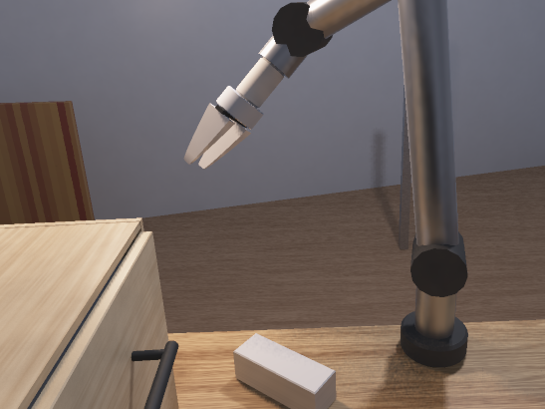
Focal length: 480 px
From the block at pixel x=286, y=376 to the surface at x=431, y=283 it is 222 mm.
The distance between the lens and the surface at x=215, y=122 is 675 mm.
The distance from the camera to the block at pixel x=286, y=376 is 625 mm.
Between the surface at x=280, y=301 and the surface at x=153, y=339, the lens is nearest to the surface at x=153, y=339.
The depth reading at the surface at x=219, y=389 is 680 mm.
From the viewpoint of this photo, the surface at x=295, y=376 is 623 mm away.
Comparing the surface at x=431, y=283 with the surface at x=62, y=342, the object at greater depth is the surface at x=431, y=283.
